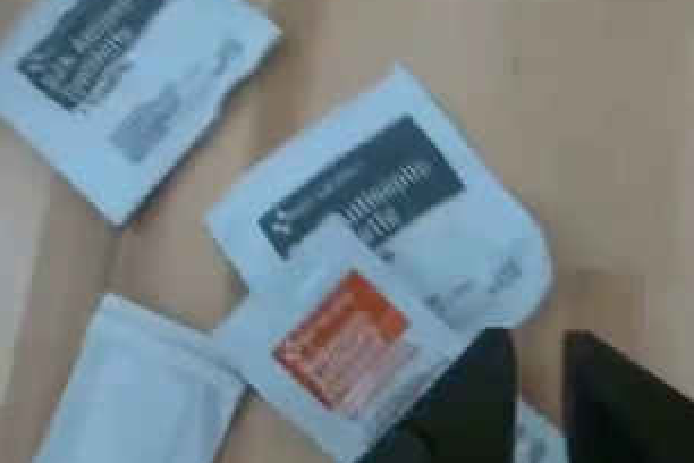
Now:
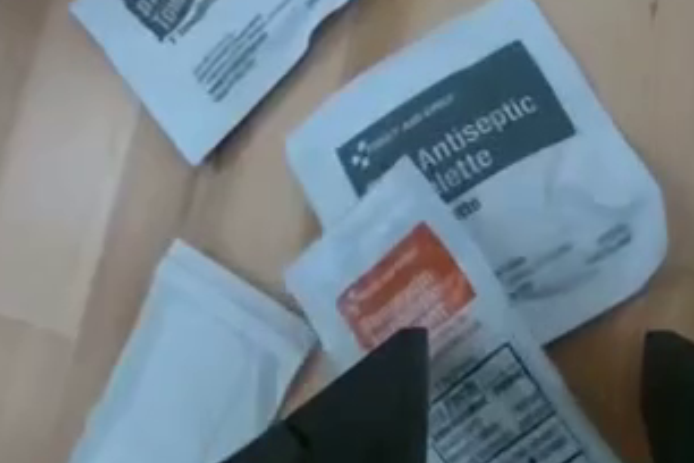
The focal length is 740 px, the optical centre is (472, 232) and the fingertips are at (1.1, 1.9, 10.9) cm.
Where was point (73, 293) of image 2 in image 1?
out of view
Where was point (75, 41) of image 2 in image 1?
out of view
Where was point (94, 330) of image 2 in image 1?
[22, 392]
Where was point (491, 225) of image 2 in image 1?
[407, 270]
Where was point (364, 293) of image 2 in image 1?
[303, 339]
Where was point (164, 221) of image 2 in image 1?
[89, 280]
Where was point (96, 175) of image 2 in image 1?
[12, 243]
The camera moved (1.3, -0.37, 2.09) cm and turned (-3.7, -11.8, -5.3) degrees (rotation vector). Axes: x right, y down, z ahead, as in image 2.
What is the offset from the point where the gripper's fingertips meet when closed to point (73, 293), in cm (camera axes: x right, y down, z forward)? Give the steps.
In image 1: out of view, so can't triangulate
Depth by eye ≈ 14.2 cm
Right of the camera = (x - centre x) * depth / focal length = (73 - 472) * 14.2 / 740 = -7.7 cm
Down from the camera = (y - centre y) * depth / focal length = (293 - 232) * 14.2 / 740 = 1.2 cm
Offset = (right, down, depth) - fingertips = (-7.7, 1.2, 14.2) - (1.1, 1.9, 10.9) = (-8.8, -0.7, 3.3) cm
Would the fingertips close on that exact spot? no
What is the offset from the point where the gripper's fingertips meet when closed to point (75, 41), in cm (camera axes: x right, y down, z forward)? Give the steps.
In image 1: out of view, so can't triangulate
Depth by eye ≈ 15.3 cm
Right of the camera = (x - centre x) * depth / focal length = (75 - 472) * 15.3 / 740 = -8.2 cm
Down from the camera = (y - centre y) * depth / focal length = (41 - 232) * 15.3 / 740 = -3.9 cm
Offset = (right, down, depth) - fingertips = (-8.2, -3.9, 15.3) - (1.1, 1.9, 10.9) = (-9.3, -5.8, 4.4) cm
Would the fingertips close on that exact spot? no
